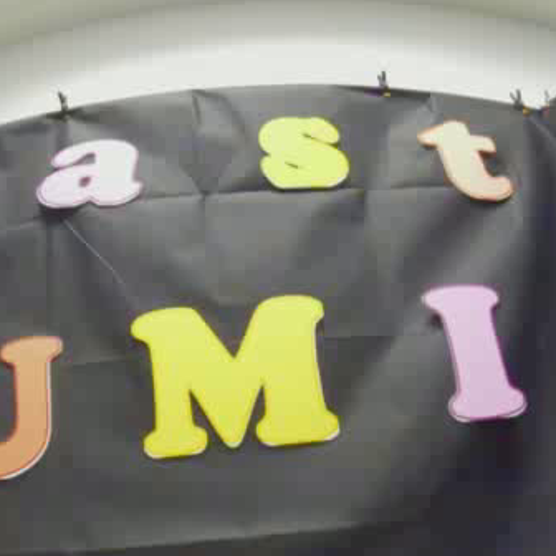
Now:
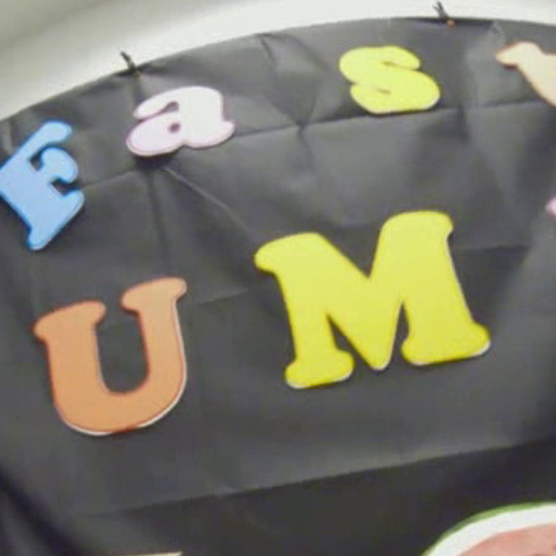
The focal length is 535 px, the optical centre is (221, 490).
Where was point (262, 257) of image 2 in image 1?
[138, 326]
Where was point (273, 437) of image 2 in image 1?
[126, 502]
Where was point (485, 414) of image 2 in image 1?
[328, 496]
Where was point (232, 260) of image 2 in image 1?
[110, 325]
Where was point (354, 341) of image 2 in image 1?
[212, 418]
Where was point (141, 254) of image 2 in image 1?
[27, 306]
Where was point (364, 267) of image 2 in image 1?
[232, 346]
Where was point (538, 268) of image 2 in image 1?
[400, 359]
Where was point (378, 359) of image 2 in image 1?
[232, 437]
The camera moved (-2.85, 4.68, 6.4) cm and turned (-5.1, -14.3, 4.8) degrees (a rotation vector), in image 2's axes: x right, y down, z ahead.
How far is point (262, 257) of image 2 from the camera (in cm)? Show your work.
Match in image 1: (138, 326)
Lens distortion: too large to triangulate
Depth by eye ≈ 90.7 cm
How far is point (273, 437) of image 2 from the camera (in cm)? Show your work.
Match in image 1: (126, 502)
Lens distortion: too large to triangulate
Depth by eye ≈ 92.7 cm
